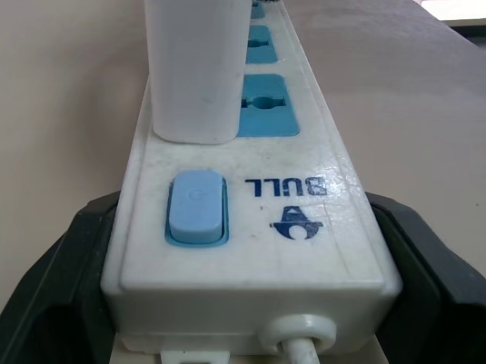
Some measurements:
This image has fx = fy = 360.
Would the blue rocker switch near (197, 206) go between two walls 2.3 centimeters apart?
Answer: yes
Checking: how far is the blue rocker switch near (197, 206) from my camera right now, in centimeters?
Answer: Somewhere near 7.5 centimeters.
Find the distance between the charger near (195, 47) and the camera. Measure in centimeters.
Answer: That's 7.4 centimeters.
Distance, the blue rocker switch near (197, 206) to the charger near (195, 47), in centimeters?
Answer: Estimated: 3.3 centimeters.
